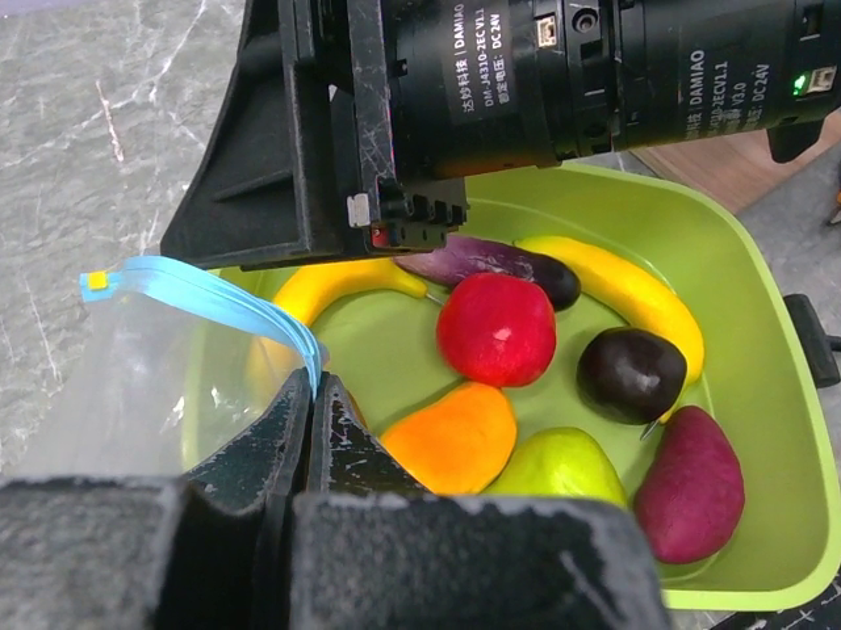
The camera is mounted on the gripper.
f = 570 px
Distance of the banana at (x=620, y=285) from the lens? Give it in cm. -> 41.1 centimetres
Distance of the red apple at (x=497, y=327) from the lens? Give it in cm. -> 34.1 centimetres
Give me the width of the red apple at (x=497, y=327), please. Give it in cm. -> 7.3 centimetres
